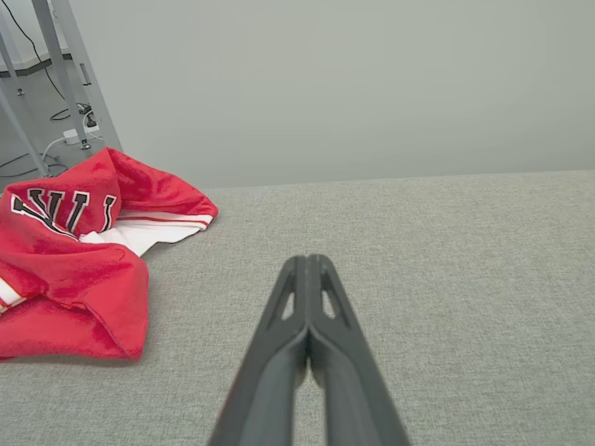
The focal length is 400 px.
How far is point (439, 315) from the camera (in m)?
0.280
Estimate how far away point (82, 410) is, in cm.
25.2
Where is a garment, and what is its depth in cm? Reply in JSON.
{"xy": [45, 293], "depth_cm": 31.4}
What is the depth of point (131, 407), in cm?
25.1
